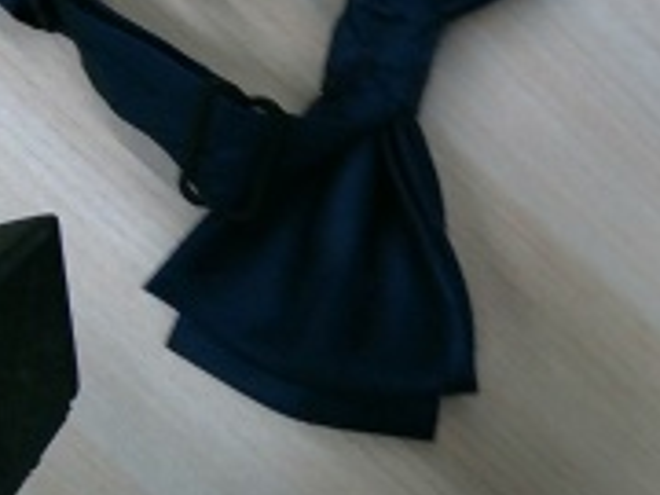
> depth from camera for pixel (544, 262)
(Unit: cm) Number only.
13.7
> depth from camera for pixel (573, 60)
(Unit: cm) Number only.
13.4
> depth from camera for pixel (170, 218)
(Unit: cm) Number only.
14.2
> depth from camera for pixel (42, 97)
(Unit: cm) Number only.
14.2
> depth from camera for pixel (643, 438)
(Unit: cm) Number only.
13.8
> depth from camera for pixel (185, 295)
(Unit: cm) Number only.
13.0
